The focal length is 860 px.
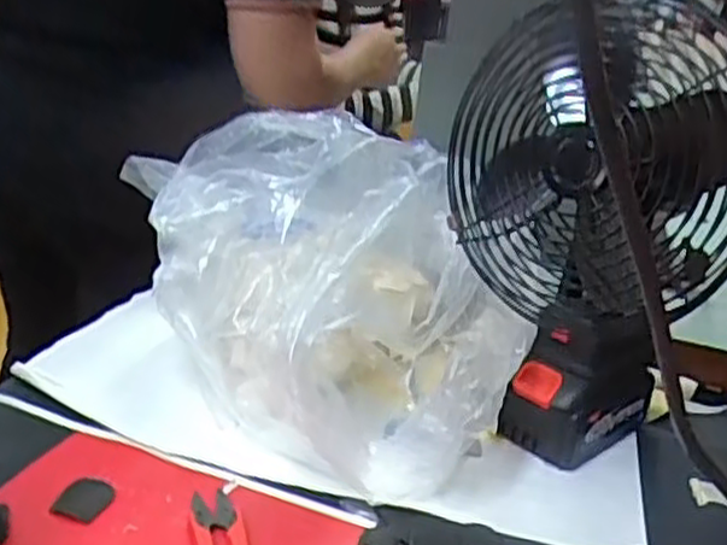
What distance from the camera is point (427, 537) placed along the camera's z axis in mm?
490

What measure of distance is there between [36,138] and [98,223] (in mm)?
119

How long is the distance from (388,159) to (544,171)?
0.441 ft

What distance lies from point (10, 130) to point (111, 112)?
0.15 metres

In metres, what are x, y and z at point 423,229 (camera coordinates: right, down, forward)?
(0.046, -0.033, 0.657)

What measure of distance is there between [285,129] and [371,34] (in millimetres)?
492

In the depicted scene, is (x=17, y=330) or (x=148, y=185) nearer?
(x=148, y=185)

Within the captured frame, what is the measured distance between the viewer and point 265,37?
92.7cm

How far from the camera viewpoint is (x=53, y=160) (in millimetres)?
1022

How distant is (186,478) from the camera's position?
53.3 cm

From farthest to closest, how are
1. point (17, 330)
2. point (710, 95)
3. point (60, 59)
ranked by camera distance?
point (17, 330) > point (60, 59) > point (710, 95)

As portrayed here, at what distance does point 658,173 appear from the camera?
0.55 metres

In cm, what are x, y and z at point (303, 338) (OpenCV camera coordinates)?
(-3.5, 3.9, 51.0)

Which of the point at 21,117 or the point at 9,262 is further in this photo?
the point at 9,262

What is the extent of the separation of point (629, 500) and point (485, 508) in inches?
3.67

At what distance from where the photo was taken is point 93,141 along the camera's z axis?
985 mm

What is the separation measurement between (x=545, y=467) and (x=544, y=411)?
0.04 m

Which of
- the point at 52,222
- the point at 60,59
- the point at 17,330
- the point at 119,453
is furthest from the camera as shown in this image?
the point at 17,330

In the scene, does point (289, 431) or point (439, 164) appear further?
point (439, 164)

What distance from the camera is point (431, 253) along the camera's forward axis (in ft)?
2.26

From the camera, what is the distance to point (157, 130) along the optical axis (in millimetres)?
955

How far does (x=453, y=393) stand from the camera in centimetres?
50.8

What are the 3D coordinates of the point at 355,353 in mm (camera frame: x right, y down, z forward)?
(-6, 57, 606)
